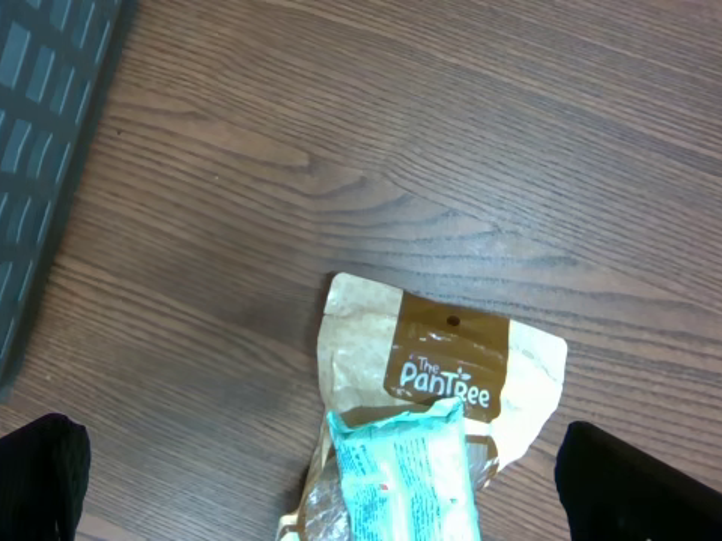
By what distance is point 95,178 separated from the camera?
12.23 inches

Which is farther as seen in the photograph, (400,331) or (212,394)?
(212,394)

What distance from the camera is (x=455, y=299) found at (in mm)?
325

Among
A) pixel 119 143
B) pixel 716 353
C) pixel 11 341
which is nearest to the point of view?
pixel 11 341

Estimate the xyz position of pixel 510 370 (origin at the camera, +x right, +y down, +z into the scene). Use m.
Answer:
(0.087, 0.059, 0.294)

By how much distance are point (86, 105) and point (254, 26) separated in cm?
11.9

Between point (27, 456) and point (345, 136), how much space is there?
0.274 meters

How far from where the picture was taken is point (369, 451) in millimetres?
275

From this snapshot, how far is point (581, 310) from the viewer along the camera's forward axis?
0.329m

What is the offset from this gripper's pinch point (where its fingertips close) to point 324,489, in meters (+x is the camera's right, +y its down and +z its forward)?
(-0.013, 0.101, 0.204)

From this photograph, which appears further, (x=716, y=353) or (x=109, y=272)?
(x=716, y=353)

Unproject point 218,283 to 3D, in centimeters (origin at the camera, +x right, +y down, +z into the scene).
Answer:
(-9.4, 0.9, 31.7)

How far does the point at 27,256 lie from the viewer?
0.847 feet

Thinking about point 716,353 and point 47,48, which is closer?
point 47,48

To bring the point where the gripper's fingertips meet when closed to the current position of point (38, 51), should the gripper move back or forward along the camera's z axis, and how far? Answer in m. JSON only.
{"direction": "forward", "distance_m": 0.108}

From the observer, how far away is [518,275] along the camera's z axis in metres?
0.327

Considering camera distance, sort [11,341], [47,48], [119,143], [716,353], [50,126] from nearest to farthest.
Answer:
[47,48] < [50,126] < [11,341] < [119,143] < [716,353]

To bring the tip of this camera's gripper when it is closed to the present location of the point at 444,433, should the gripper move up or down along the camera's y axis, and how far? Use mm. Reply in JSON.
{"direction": "down", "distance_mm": 54}

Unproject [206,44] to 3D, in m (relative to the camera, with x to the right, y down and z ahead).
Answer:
(-0.102, -0.149, 0.312)

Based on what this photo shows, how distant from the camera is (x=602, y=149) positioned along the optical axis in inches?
12.88

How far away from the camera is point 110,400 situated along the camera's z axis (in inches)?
12.39

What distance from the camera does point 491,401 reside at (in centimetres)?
28.5

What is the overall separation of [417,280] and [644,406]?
16.9 centimetres

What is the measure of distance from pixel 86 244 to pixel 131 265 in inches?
1.34

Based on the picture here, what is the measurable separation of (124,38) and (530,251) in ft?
0.982

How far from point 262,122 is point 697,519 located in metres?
0.301

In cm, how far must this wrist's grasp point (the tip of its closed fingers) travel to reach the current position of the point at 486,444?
21.6
